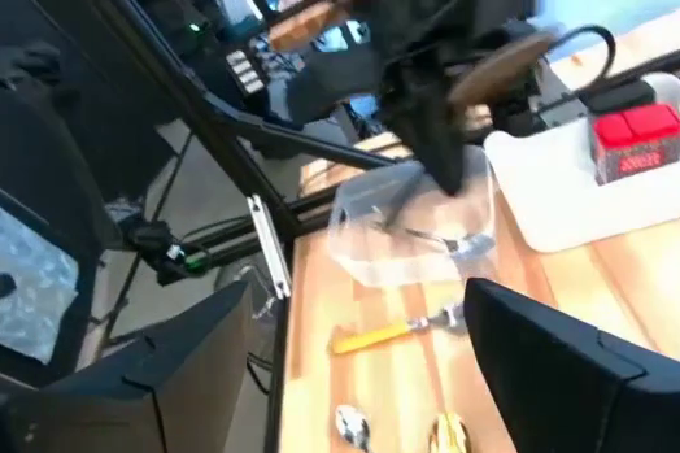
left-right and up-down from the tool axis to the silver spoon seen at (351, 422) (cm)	right by 1, down by 27
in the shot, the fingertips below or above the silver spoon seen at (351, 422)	above
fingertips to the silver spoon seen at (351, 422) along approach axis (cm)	23
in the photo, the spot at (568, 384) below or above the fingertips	below
